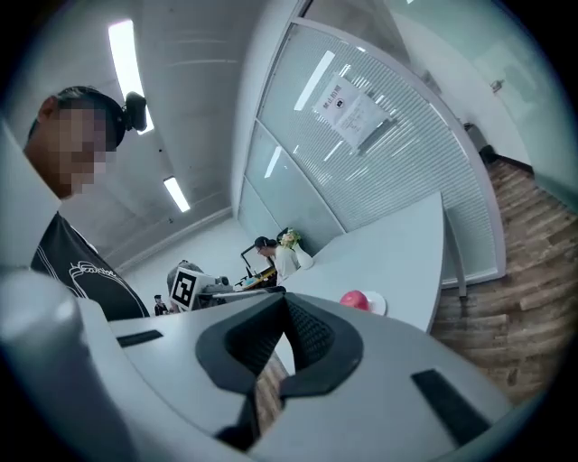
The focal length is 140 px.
What's the distance from my viewpoint to the point at (309, 192) in centimeters? Tell me briefly.
143 cm, roughly.

please estimate depth for the point at (254, 169)
Answer in centimeters. Answer in a sentence.
It's 212 cm away.

How far from the apple at pixel (354, 299) is the point at (204, 164) in centimeters? Tell me briefly.
roughly 406 cm

I'm trying to figure out if the apple at pixel (354, 299) or the point at (204, 164) is closer to the camera. Which? Answer in a sentence.
The apple at pixel (354, 299) is in front.

Could you check if the point at (305, 189) is closer to the camera than 200 cm? (yes/no)
yes

checking depth order, the point at (322, 164) or the point at (297, 193) nearer the camera? Tell me briefly.
The point at (322, 164).

